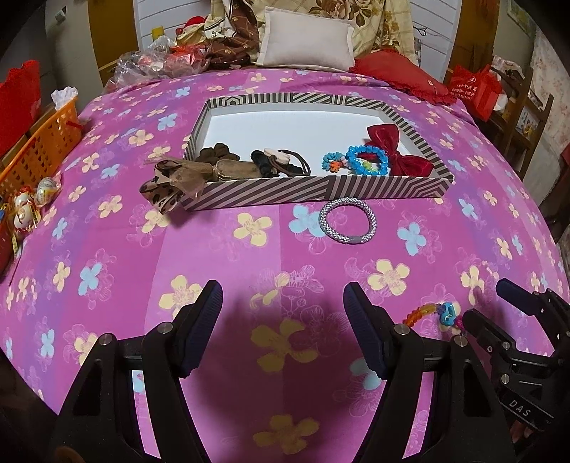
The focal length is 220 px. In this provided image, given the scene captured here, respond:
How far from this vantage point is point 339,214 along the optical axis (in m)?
0.220

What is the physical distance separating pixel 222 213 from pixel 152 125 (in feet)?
0.890

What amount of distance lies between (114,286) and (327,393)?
21.0 cm

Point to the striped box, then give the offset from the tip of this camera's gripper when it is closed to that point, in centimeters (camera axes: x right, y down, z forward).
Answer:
(321, 191), offset (3.9, -7.6, 8.3)

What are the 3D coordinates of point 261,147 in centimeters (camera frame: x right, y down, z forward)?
(-2.8, -11.6, 28.2)

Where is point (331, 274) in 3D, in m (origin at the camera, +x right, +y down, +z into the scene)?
(0.042, 0.036, 0.183)

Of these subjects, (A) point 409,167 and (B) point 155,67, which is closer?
(A) point 409,167

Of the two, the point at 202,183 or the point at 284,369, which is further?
the point at 202,183

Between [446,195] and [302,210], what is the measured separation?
0.731 ft

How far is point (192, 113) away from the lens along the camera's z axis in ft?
1.160

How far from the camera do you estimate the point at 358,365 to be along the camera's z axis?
139 millimetres

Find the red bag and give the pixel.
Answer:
(476, 91)

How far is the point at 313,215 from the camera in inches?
8.60

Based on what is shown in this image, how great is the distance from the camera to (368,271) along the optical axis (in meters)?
0.184

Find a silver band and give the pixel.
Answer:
[346, 221]

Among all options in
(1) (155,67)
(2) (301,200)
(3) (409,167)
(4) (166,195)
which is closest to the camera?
(4) (166,195)

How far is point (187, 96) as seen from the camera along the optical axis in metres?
0.419

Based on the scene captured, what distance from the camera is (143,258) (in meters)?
0.184

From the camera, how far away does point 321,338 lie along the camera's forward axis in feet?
0.498

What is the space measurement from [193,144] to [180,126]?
132mm
